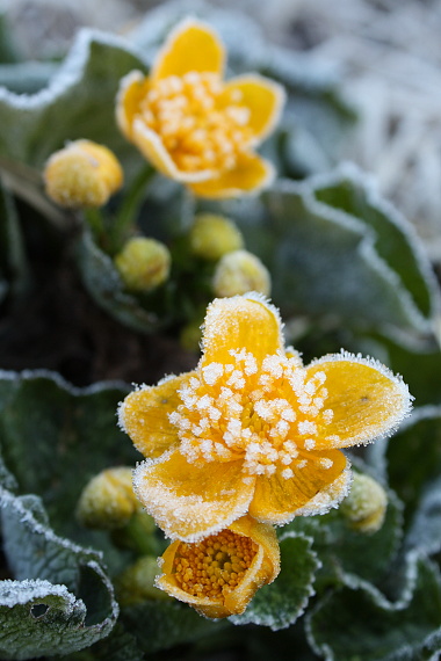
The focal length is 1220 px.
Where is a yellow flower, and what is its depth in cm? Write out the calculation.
Location: (254, 427)
Endpoints: (136, 471), (391, 373)
Apparent span = √((391 − 136)² + (471 − 373)²) = 273 px
Real span ≈ 3.2 cm
Depth = focal length × real span / apparent span = 1220 × 3.2 / 273 = 14.3 cm
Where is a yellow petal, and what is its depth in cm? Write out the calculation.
Location: (192, 494)
Endpoints: (135, 487), (248, 501)
Apparent span = √((248 − 135)² + (501 − 487)²) = 114 px
Real span ≈ 1.3 cm
Depth = focal length × real span / apparent span = 1220 × 1.3 / 114 = 13.9 cm
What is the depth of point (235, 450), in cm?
14.4
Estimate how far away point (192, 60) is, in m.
0.202
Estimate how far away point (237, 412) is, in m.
0.143
